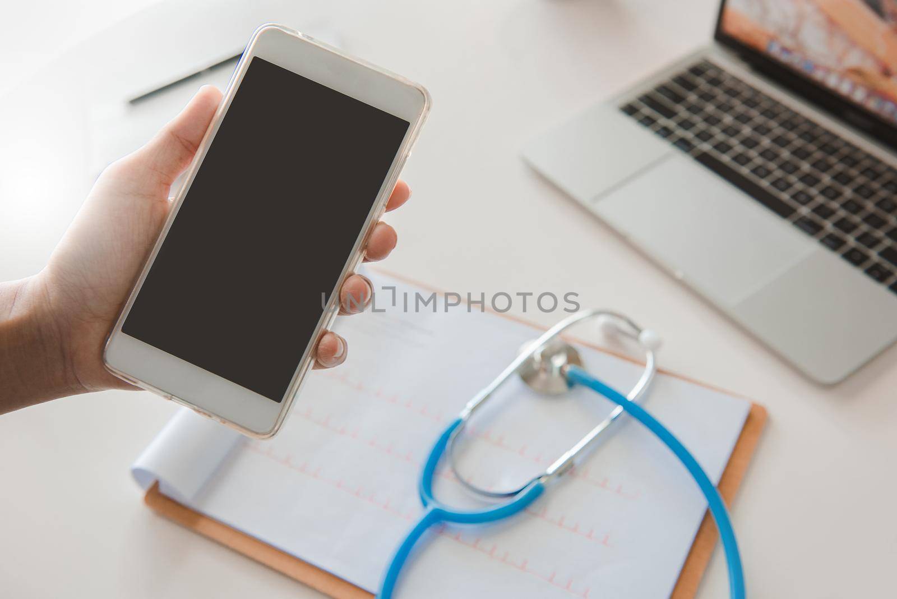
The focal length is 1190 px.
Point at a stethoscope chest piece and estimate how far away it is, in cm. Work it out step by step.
Position in the image: (548, 366)
Opposite edges: (527, 386), (572, 345)
Apparent size = √((572 - 527)² + (386 - 345)²) = 61 px
Actual size ≈ 3.9 cm
Depth = focal length · actual size / apparent size = 1190 · 3.9 / 61 = 76.1 cm
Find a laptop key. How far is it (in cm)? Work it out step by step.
Position in the image: (745, 185)
Opposite edges: (698, 154), (791, 214)
Apparent size = √((791 - 698)² + (214 - 154)²) = 111 px
Actual size ≈ 8.1 cm
Depth = focal length · actual size / apparent size = 1190 · 8.1 / 111 = 86.8 cm
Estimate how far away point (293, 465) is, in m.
0.74
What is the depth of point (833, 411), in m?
0.76
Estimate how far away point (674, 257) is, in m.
0.82
